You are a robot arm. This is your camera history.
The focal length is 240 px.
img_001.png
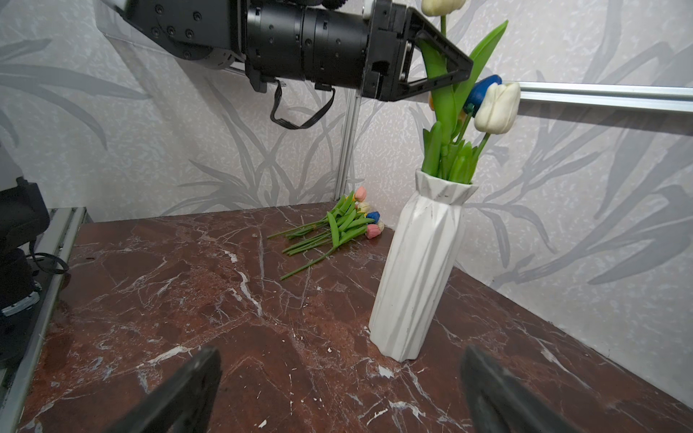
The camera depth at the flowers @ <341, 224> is 656 mm.
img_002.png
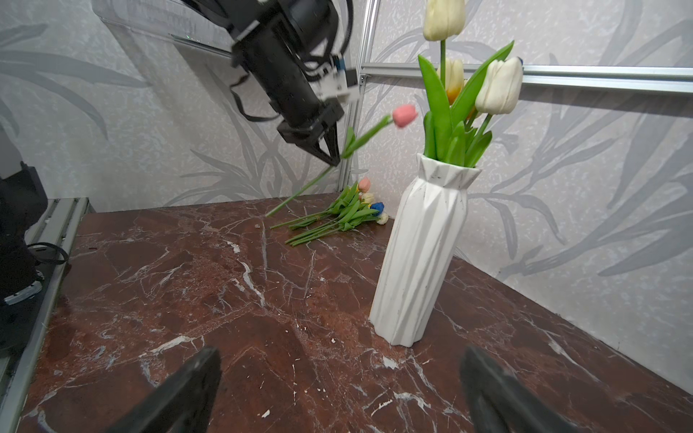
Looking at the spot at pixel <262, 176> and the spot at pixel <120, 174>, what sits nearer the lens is the spot at pixel <120, 174>.
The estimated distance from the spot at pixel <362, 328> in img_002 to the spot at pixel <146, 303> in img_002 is 304 mm.
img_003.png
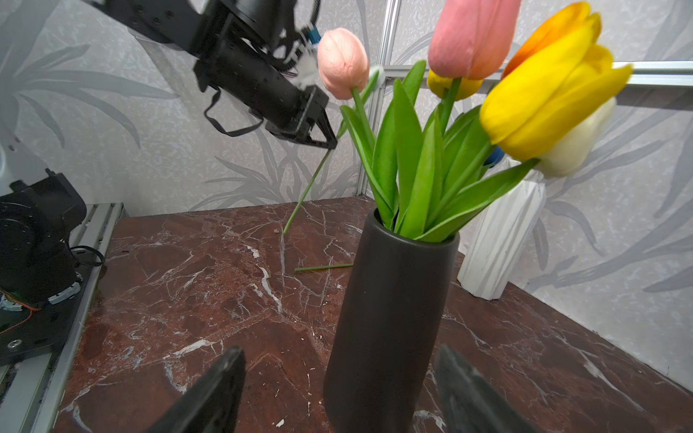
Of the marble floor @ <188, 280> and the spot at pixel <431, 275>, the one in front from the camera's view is the spot at pixel <431, 275>.
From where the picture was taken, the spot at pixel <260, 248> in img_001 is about 532 mm away.
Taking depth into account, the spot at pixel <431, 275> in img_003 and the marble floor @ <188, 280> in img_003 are 394 mm apart.
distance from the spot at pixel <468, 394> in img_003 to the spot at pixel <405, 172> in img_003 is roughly 115 mm
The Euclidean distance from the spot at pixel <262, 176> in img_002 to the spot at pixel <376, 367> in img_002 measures 634 mm.
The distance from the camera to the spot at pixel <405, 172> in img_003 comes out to 156 mm.
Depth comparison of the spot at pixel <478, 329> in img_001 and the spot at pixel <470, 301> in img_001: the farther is the spot at pixel <470, 301> in img_001.
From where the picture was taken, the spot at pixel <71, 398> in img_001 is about 239 mm away.
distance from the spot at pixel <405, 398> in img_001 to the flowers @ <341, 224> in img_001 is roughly 412 mm
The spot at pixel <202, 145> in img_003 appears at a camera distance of 643 mm.
